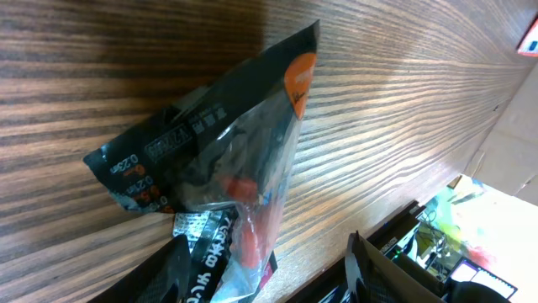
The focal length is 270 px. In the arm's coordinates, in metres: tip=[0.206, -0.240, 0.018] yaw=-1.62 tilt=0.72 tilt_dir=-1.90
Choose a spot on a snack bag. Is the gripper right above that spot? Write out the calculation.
Snack bag: at (203, 160)
Going straight down, the gripper lands at: (264, 245)
Error right in the image: about -0.013 m
Error up in the image: about 0.039 m
Image right, in the arm's axes = (cos(yaw), sin(yaw)) = (cos(-1.62), sin(-1.62)) = (-0.049, -0.999)
Image up, in the arm's axes = (-sin(yaw), cos(yaw)) = (0.999, -0.049)
Move = error right * image right + error up * image up = -0.013 * (-0.049, -0.999) + 0.039 * (0.999, -0.049) = (0.040, 0.011) m
Goal = tip + move = (0.206, -0.240) + (0.040, 0.011) = (0.246, -0.229) m
Distance to move = sqrt(0.040^2 + 0.011^2) = 0.041 m
Lined up (within 0.02 m)? 0.041 >= 0.02, so no
